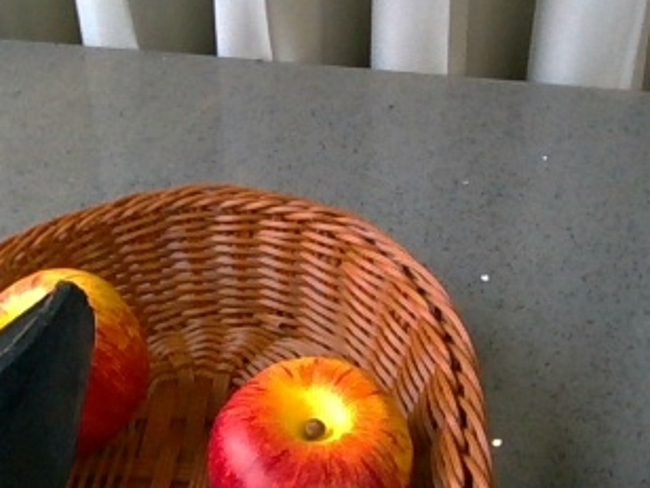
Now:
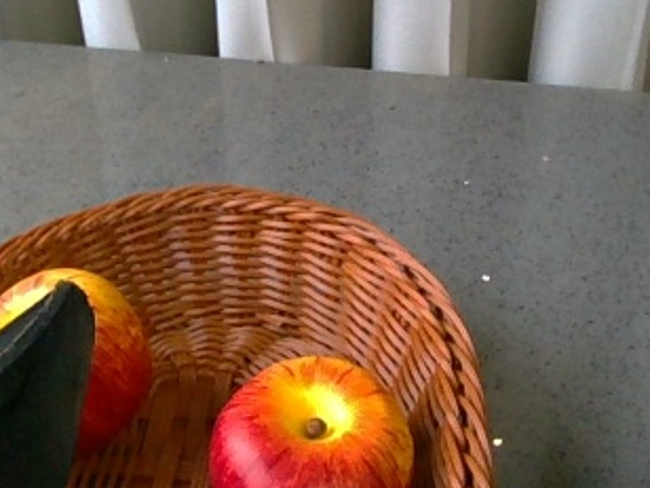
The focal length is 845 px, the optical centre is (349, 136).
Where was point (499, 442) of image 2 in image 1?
[498, 443]
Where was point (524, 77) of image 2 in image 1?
[523, 76]
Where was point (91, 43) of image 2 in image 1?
[89, 42]
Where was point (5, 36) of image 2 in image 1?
[2, 36]
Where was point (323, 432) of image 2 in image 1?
[322, 433]
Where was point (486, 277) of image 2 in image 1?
[485, 277]
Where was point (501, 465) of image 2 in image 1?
[500, 466]
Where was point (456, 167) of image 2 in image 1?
[455, 167]
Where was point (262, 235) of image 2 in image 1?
[261, 235]
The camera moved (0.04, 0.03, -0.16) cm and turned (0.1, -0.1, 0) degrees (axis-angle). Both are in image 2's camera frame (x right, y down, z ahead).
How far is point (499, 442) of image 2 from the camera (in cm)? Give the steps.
Match in image 1: (498, 443)
Lens distortion: small
Without the rotation = (498, 443) rotated by (-0.1, 0.1, 0) degrees = (500, 445)
Disparity in y = 445 - 442 = 3 px, too small to triangulate
Depth: about 38.1 cm
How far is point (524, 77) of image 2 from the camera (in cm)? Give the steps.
Match in image 1: (523, 76)
Lens distortion: small
Without the rotation = (523, 76) rotated by (-0.1, 0.1, 0) degrees = (525, 77)
Disparity in x = 525 - 524 = 1 px, too small to triangulate
Depth: about 73.5 cm
